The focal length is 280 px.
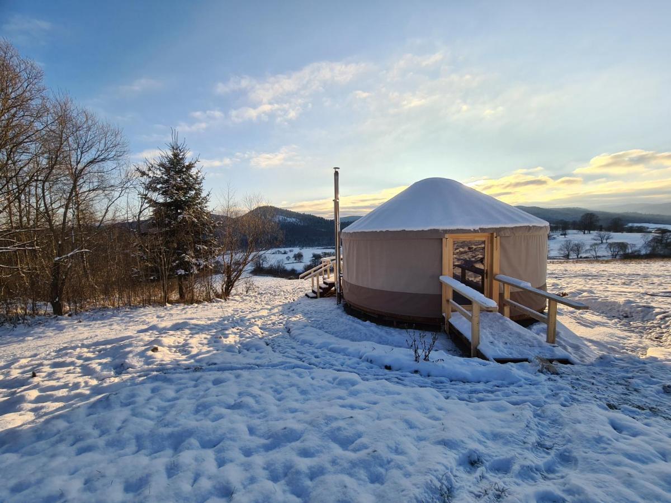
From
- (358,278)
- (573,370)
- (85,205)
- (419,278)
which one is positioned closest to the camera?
(573,370)

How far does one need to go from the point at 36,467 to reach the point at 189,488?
115cm

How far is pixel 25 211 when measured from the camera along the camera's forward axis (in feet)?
25.1

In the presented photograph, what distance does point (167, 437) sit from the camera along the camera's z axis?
219 cm

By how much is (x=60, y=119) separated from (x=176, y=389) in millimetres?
7471

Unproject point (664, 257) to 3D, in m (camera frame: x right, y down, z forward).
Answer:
(18.81, 0.37, 16.25)

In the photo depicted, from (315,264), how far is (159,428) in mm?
29521

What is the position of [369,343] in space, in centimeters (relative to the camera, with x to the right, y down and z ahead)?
(52, 142, 436)

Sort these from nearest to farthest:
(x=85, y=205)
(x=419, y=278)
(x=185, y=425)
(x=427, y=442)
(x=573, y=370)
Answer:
(x=427, y=442), (x=185, y=425), (x=573, y=370), (x=419, y=278), (x=85, y=205)

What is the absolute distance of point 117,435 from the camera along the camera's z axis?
2.23 m

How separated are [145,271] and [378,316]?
7.26 meters

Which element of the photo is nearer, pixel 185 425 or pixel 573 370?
pixel 185 425

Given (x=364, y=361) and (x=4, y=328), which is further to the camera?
(x=4, y=328)

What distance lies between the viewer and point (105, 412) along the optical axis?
2.57 metres

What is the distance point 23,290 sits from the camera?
666cm

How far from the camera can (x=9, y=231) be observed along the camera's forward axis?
17.2 ft

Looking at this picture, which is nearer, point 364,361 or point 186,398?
point 186,398

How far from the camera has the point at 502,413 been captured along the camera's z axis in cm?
237

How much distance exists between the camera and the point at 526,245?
5.55 meters

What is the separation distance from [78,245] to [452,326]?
9.30m

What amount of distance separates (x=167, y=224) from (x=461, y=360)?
31.0 feet

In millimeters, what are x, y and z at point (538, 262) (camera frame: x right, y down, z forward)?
(4141, 223, 5797)

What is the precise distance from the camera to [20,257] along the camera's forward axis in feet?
23.2
